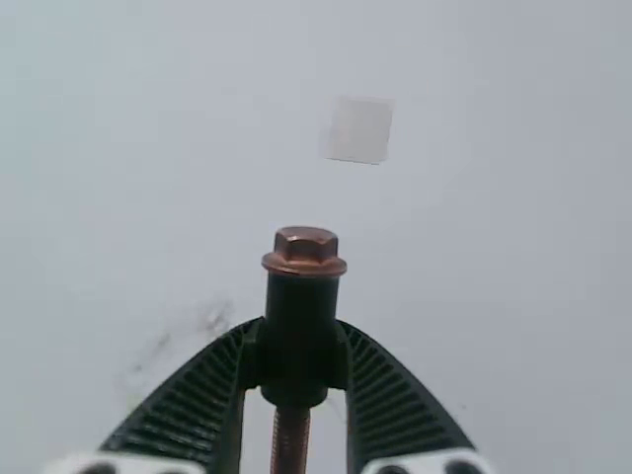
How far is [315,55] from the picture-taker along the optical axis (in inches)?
15.35

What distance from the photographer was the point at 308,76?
1.287 ft

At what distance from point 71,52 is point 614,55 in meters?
0.473

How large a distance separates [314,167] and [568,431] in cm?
32.1

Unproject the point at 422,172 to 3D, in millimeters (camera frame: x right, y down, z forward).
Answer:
(86, -58, 394)

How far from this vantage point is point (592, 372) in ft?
1.279

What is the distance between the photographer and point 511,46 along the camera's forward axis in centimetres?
37.4

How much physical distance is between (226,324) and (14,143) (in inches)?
10.26

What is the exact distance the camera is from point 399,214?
397mm

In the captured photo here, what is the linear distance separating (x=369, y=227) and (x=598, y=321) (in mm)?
216

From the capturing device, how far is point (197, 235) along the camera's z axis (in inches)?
16.19

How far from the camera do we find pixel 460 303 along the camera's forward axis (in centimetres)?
39.8

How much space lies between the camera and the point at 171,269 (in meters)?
0.415

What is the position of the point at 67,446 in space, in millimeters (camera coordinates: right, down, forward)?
(-239, 194, 412)

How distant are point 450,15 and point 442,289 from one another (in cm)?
23.5

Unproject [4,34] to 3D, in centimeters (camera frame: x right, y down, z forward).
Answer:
(-29.7, -18.9, 40.8)

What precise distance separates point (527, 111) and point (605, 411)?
26.9cm

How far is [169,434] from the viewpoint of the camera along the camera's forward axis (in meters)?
0.081
